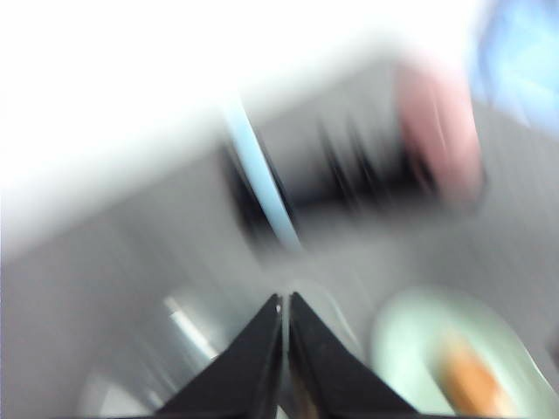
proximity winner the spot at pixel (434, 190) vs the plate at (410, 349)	plate at (410, 349)
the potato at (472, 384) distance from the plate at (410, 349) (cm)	8.0
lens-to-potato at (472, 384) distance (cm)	47.2
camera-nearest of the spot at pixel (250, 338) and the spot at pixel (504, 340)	spot at pixel (250, 338)
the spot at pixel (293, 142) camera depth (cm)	76.9
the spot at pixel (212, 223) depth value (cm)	64.5
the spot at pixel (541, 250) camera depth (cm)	63.8
